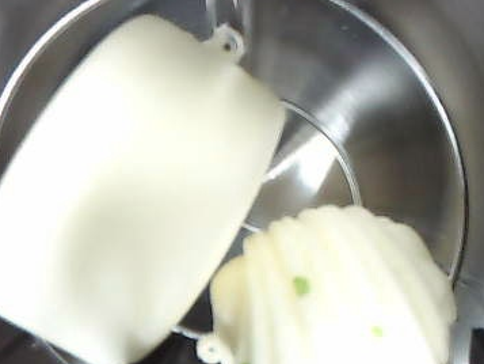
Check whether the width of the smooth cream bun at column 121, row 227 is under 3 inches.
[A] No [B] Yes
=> [B]
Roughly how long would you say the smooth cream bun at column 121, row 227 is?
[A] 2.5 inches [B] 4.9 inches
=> [A]
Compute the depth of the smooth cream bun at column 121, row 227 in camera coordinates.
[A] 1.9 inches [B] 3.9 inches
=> [B]
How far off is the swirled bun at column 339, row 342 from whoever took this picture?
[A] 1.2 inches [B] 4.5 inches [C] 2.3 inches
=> [B]
